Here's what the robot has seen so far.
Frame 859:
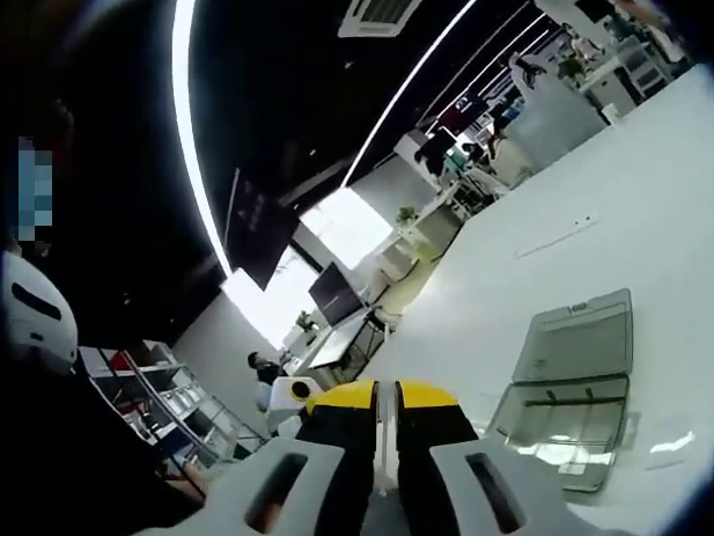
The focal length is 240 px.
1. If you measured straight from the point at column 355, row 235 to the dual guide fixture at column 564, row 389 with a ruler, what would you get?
About 18.0 ft.
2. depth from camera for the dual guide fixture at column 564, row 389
Its depth is about 0.6 ft.
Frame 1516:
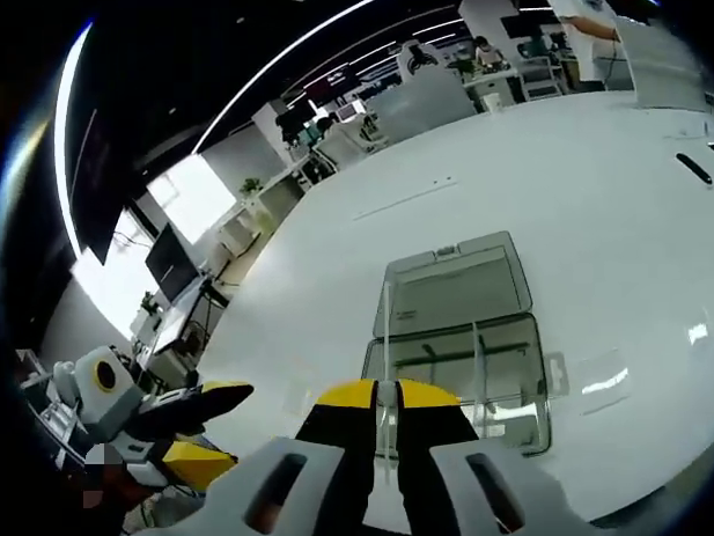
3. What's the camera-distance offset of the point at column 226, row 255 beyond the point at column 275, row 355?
It's 14.2 ft deeper.
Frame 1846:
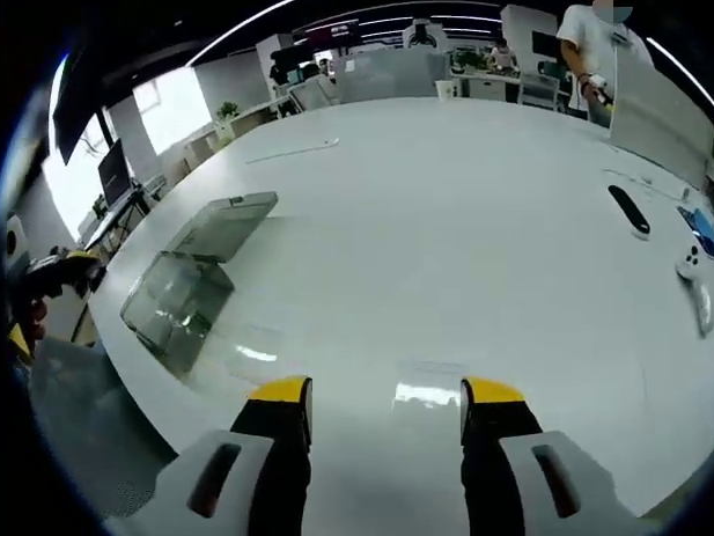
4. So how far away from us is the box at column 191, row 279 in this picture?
Looks like 0.8 ft.
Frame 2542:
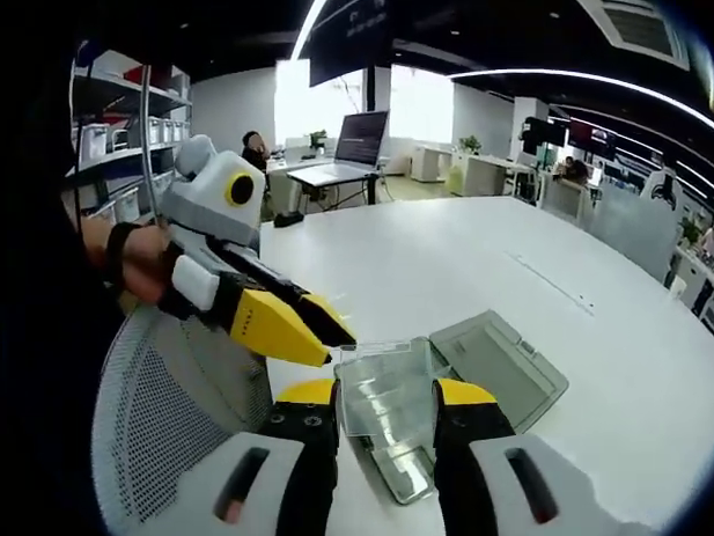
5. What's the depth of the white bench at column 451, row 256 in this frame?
1.8 ft or so.
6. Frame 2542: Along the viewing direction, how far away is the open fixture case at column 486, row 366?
The open fixture case at column 486, row 366 sits about 0.8 ft away.
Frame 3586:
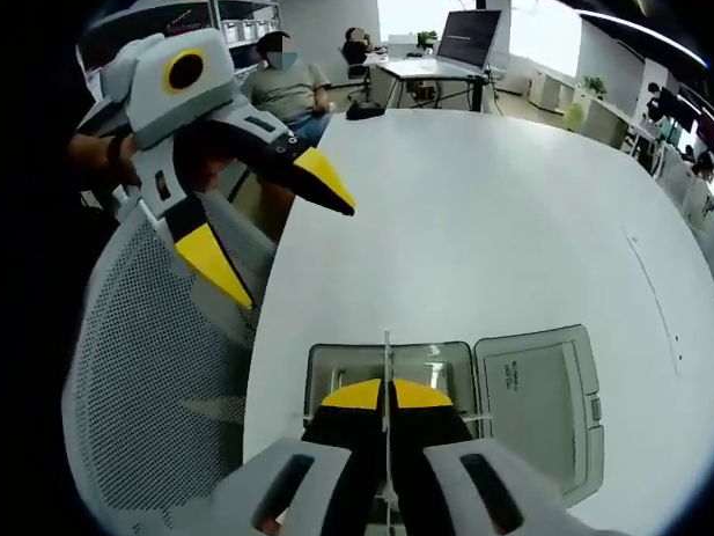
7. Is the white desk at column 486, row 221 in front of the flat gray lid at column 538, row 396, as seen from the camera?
No.
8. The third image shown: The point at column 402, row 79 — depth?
3.0 ft.
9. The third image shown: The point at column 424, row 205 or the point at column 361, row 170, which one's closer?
The point at column 424, row 205, it seems.
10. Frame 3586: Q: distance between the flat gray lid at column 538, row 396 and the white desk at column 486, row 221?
It comes to 0.7 ft.
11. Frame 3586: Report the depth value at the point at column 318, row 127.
That's 3.6 ft.
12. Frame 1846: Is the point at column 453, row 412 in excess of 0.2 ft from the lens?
Yes.
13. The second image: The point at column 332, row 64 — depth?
The depth is 13.4 ft.
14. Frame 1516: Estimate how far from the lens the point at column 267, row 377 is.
It's about 1.2 ft away.
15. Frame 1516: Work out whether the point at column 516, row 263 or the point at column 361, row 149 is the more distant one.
The point at column 361, row 149 is deeper.
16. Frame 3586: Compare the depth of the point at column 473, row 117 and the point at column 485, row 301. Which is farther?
It's the point at column 473, row 117.
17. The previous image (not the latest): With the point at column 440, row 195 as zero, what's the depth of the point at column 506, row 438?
Looks like -13.0 ft.
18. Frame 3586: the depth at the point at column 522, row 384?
It's roughly 0.5 ft from the lens.
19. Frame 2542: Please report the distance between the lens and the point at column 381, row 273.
I'd estimate 1.6 ft.
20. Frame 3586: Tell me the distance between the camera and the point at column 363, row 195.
I'd say 1.1 ft.
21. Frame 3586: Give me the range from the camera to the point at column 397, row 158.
1.3 ft.
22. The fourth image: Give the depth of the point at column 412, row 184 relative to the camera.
About 15.2 ft.
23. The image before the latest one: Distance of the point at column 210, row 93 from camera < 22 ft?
Yes.
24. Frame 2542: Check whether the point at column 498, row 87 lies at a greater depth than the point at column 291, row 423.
Yes.
